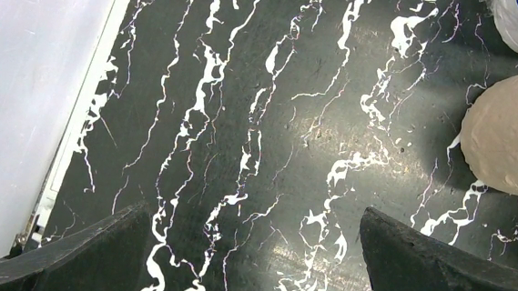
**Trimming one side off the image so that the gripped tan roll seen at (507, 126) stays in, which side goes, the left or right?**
left

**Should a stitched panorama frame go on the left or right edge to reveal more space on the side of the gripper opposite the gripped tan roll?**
left

